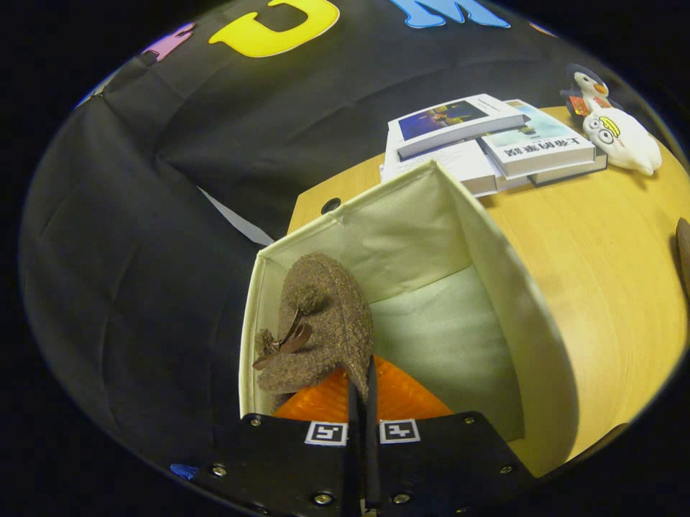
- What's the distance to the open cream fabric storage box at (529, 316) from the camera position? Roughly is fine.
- Approx. 92mm.
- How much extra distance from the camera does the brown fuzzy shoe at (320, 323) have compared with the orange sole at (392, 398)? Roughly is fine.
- Approx. 49mm.
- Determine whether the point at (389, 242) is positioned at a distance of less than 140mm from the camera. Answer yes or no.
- No.
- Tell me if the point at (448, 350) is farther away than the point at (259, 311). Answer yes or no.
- Yes.
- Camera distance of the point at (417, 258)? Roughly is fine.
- Approx. 239mm.
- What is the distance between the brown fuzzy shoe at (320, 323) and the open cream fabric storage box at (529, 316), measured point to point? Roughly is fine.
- Approx. 119mm.
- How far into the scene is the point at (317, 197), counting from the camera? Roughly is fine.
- Approx. 622mm.
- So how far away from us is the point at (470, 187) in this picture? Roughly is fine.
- Approx. 261mm.
